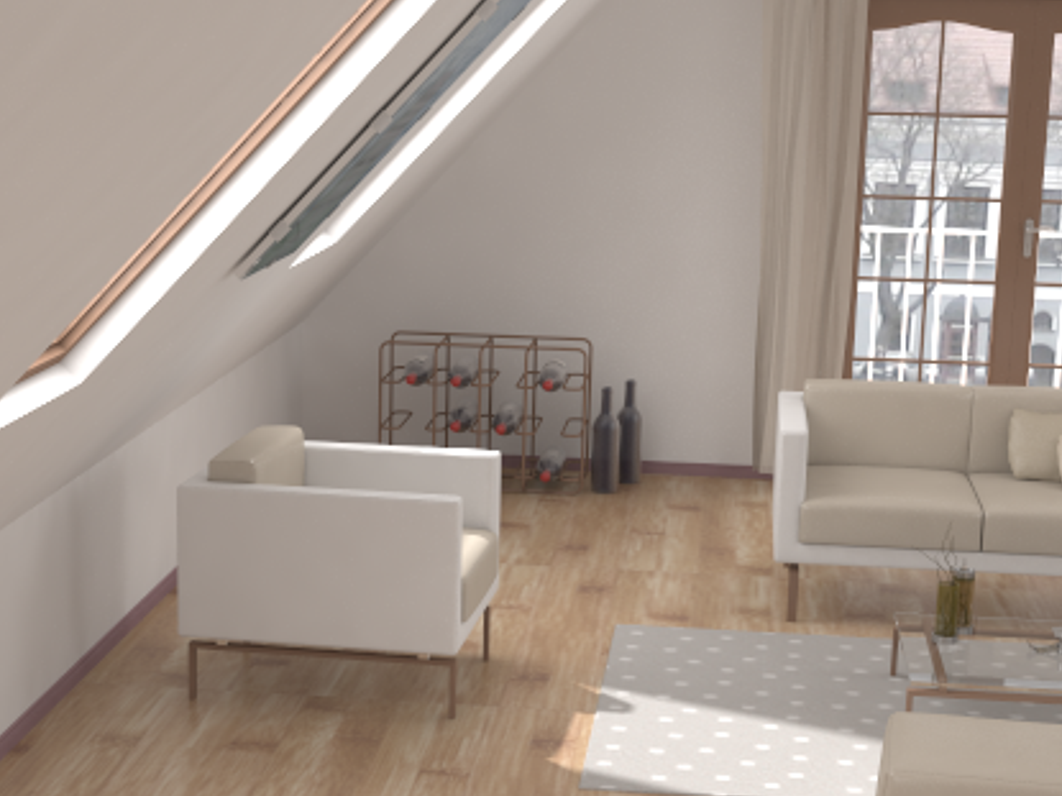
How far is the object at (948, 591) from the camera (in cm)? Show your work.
Edge pixels: (946, 530), (958, 638)
True size ≈ 30.9 cm
Apparent size = √((958 - 946)² + (638 - 530)²) = 109 px
Focal length ≈ 2270 px
Distance from the camera = focal length · true size / apparent size = 2270 · 30.9 / 109 = 643.5 cm
